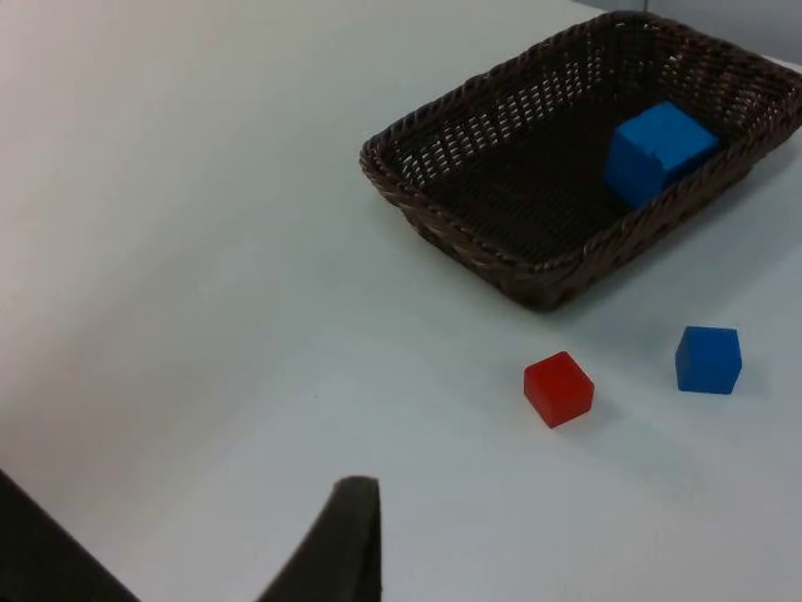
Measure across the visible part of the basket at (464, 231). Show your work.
Physical span ≈ 27.4 cm
Edge pixels: (432, 242), (741, 49)
Apparent span = √((741 − 432)² + (242 − 49)²) = 364 px
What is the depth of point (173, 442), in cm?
46.4
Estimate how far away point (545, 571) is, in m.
0.397
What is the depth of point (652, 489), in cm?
42.3
